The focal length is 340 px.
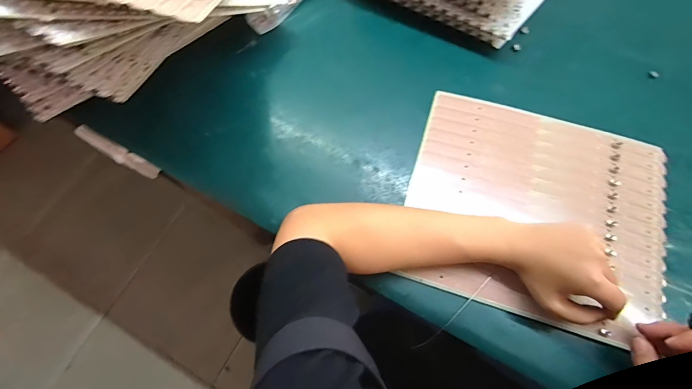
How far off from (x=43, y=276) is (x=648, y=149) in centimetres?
156.8

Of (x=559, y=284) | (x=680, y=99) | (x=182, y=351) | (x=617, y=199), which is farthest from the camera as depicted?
(x=182, y=351)

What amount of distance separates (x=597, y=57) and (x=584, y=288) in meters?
0.349

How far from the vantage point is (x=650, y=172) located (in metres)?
0.409

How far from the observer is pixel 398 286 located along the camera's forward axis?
1.193ft

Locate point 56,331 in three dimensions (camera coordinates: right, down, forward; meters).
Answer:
(-0.963, 0.457, 1.126)

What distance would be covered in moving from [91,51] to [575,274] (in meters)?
0.503

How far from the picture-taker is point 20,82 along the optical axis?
15.78 inches

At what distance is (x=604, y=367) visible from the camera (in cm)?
33.8

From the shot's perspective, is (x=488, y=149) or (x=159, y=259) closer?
(x=488, y=149)

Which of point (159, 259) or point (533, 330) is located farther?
point (159, 259)

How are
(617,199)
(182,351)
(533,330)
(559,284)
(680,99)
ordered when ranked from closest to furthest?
(559,284)
(533,330)
(617,199)
(680,99)
(182,351)

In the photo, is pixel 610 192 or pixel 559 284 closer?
pixel 559 284

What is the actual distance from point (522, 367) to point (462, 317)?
7.2 cm

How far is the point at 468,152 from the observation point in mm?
418

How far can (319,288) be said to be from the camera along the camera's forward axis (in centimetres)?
26.1

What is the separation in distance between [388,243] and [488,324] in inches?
5.49

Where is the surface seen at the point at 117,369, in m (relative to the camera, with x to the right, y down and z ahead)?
(-0.763, 0.586, 1.134)

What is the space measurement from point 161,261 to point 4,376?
1.880ft

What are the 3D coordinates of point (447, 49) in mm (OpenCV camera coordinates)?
(144, -205, 479)

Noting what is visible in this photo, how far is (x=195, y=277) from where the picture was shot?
1.172 metres

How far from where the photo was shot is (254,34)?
484mm

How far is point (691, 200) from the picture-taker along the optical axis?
400mm
